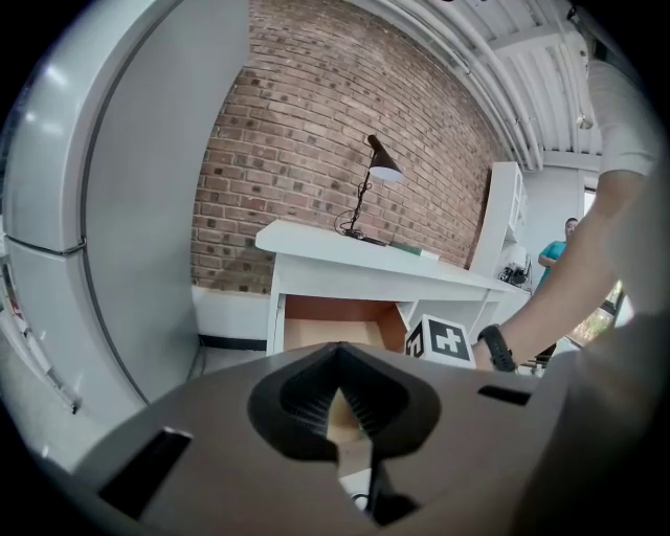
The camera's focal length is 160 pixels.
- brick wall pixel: [315, 137]
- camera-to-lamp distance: 58.1 centimetres
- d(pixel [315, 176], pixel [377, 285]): 62.0 centimetres
